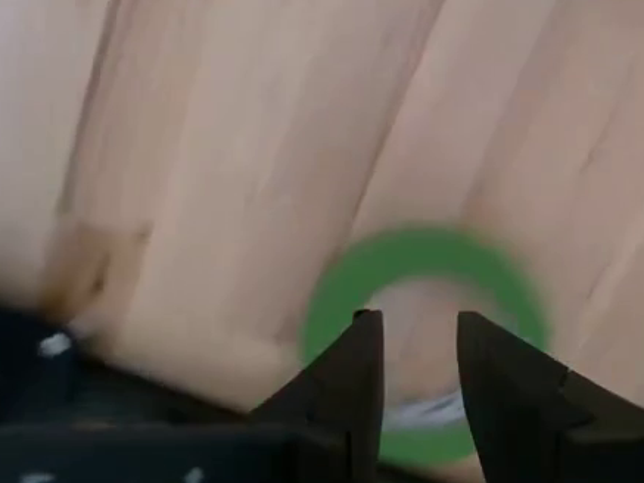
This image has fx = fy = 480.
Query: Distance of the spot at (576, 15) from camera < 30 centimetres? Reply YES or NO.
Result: YES
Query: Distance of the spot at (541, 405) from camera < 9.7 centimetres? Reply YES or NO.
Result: YES
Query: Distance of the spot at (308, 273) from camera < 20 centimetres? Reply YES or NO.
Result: NO
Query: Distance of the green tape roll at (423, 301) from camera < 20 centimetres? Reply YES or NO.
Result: NO
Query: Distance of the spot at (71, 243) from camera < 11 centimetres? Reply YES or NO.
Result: NO
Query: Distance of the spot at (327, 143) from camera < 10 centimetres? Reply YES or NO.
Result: NO
